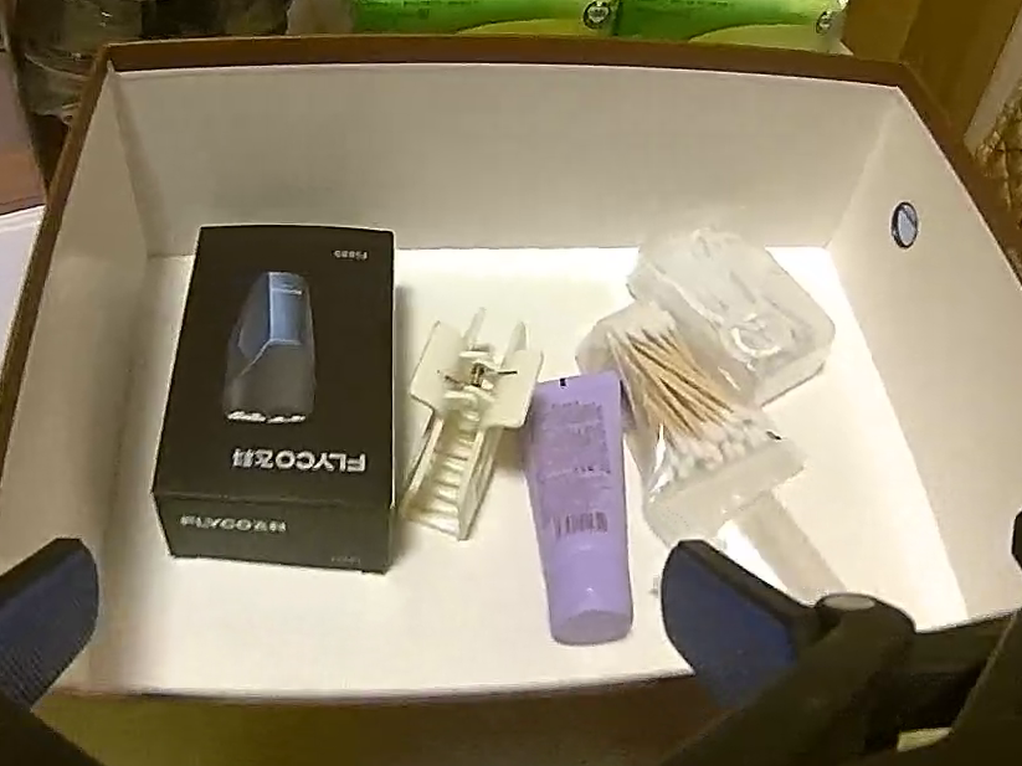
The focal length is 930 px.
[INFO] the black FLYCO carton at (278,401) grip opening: 7.9 centimetres
